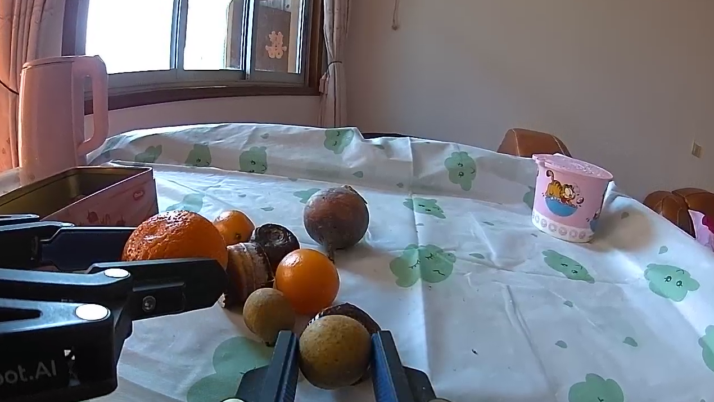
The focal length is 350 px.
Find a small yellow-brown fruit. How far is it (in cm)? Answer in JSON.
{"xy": [269, 312], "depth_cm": 16.0}
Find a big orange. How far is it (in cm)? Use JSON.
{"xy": [181, 233], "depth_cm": 12.4}
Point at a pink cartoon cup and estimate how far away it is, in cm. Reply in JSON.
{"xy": [569, 197], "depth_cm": 30.6}
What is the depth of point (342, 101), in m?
2.336
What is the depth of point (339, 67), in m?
2.210
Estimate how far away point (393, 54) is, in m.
2.250
